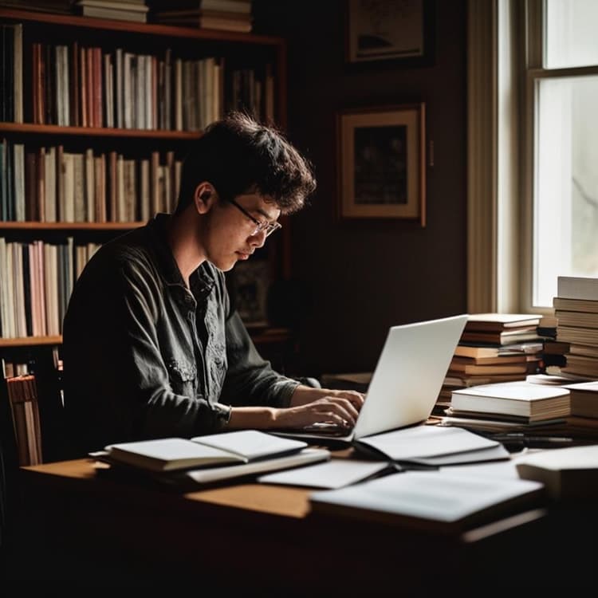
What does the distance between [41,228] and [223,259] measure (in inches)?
49.9

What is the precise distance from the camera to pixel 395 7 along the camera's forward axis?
3748mm

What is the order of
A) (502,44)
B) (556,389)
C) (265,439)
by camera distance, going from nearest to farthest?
(265,439) → (556,389) → (502,44)

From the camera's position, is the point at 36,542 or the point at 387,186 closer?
the point at 36,542

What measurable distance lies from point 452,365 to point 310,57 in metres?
1.63

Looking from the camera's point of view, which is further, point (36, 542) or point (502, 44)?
point (502, 44)

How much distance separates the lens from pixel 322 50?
400 centimetres

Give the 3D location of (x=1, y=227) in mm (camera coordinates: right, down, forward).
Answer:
(-977, -234, 3529)

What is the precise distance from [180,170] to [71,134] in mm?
416

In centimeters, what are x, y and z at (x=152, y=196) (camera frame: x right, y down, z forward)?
(-52, -37, 384)

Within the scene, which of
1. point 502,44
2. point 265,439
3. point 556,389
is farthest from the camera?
point 502,44

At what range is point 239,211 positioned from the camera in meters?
2.50

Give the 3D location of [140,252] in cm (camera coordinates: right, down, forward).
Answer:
(-36, -11, 245)

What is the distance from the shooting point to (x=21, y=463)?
2.58 m

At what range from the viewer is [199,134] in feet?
12.8

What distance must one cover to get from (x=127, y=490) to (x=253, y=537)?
0.86 feet

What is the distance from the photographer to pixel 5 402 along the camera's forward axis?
2.47 meters

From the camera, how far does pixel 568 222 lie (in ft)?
11.5

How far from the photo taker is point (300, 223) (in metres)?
4.13

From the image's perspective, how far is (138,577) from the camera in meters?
1.83

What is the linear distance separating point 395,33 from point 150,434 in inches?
81.3

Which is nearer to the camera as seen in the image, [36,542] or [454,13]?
[36,542]

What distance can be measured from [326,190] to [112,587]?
2394 millimetres
